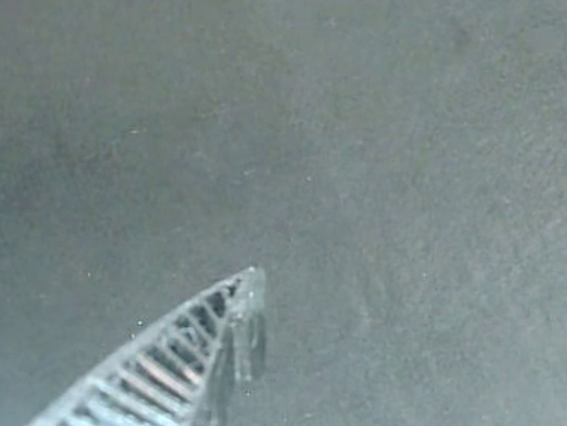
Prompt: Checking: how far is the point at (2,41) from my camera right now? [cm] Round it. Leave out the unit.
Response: 29

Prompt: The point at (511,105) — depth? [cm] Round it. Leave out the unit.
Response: 25

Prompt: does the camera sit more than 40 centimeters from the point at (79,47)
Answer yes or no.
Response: No.

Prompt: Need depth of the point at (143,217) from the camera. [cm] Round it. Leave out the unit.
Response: 28

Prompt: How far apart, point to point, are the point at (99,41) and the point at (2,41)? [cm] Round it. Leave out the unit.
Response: 4

